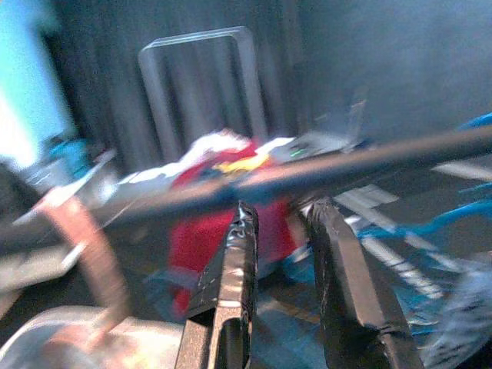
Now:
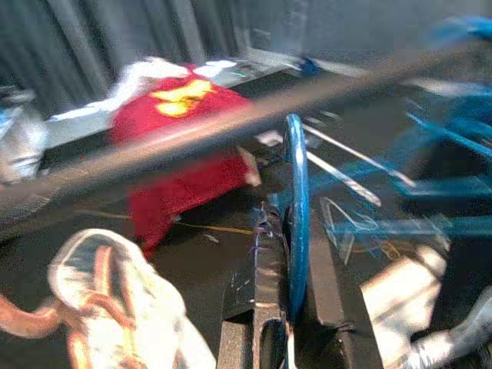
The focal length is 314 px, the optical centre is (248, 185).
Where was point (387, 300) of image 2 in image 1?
out of view
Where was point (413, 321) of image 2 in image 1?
out of view
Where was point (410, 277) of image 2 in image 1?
out of view
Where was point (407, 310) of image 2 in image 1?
out of view
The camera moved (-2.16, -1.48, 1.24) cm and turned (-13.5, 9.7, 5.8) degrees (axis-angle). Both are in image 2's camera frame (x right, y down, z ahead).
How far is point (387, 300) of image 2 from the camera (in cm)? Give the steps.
In image 1: out of view, so can't triangulate
Estimated depth ~ 94.3 cm
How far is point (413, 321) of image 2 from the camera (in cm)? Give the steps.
In image 1: out of view, so can't triangulate
Estimated depth ~ 89.8 cm
